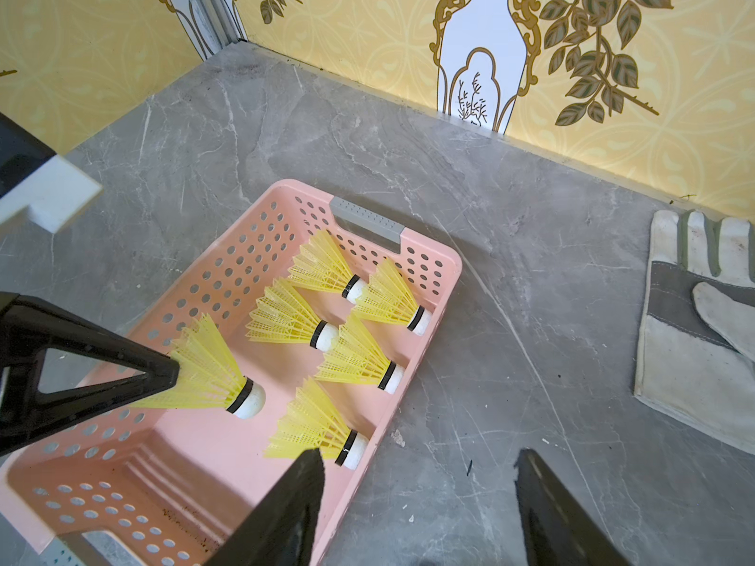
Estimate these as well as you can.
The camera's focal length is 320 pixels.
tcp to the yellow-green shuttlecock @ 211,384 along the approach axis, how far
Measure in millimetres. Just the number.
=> 95
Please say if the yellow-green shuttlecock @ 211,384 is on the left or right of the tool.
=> left
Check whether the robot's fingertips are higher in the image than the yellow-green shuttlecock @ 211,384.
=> no
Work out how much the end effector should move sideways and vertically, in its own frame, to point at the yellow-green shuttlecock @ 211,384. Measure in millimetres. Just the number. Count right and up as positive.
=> [-132, -58]
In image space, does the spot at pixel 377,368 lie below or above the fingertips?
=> above
